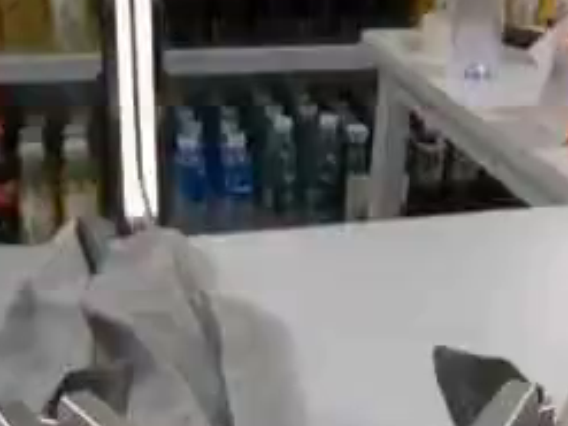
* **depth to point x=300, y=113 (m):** 1.4
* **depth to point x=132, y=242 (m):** 0.5
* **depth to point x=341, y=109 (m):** 1.4
